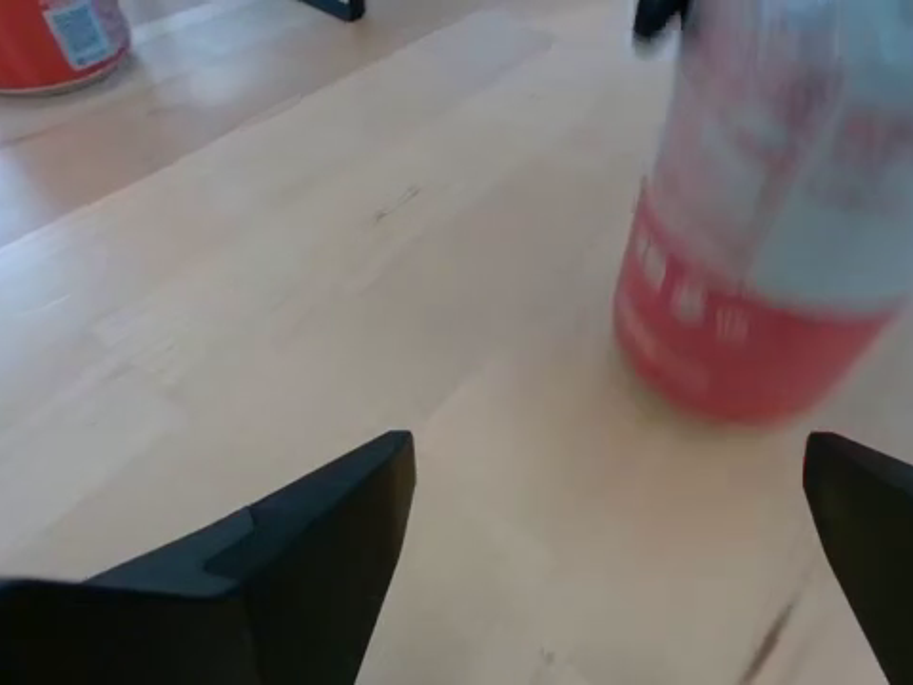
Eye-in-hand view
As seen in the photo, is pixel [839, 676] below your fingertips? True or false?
true

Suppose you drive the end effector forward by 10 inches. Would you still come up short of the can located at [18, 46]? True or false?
false

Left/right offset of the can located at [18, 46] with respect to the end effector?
left 192 millimeters

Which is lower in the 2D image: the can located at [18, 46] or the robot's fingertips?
the robot's fingertips

